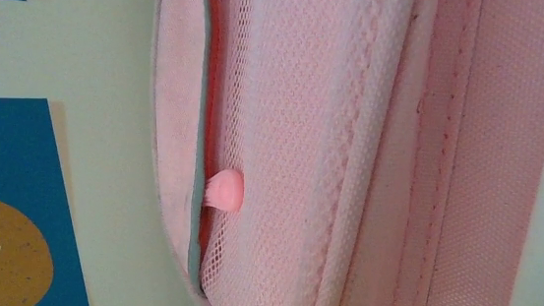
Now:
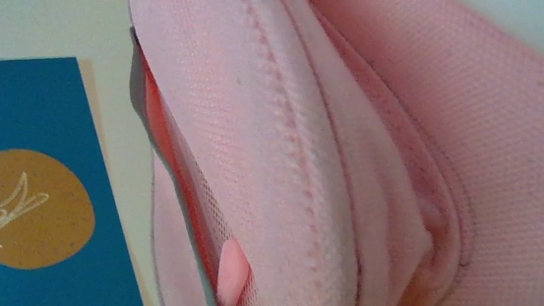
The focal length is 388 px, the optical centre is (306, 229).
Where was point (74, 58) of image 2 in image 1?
[45, 99]
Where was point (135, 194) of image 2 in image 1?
[101, 244]
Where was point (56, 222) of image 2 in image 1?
[7, 276]
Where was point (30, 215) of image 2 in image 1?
out of view
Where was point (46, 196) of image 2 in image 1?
out of view
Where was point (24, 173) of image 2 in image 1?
out of view
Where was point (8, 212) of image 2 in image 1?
out of view
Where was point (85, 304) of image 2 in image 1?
out of view
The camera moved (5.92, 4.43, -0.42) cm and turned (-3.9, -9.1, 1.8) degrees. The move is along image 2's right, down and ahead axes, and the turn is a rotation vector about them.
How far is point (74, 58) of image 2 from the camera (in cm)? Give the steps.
Match in image 1: (45, 99)
Lens distortion: small
With the camera's turn undone = (45, 99) rotated by (3.9, 9.1, -1.8) degrees = (118, 89)
Disparity in x = 118 - 74 = 44 px
Pixels from centre = 118 - 306 = -188 px
Depth = (focal length * move right - pixels from centre * move ahead) / disparity = (388 * 5.92 - (-188) * (-0.42)) / 44 = (2296.96 - 78.96) / 44 = 2218 / 44 = 50.4 cm
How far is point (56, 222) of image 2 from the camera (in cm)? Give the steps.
Match in image 1: (7, 276)
Lens distortion: small
With the camera's turn undone = (7, 276) rotated by (3.9, 9.1, -1.8) degrees = (98, 254)
Disparity in x = 98 - 56 = 42 px
Pixels from centre = 98 - 306 = -208 px
Depth = (focal length * move right - pixels from centre * move ahead) / disparity = (388 * 5.92 - (-208) * (-0.42)) / 42 = (2296.96 - 87.36) / 42 = 2209.6 / 42 = 52.6 cm
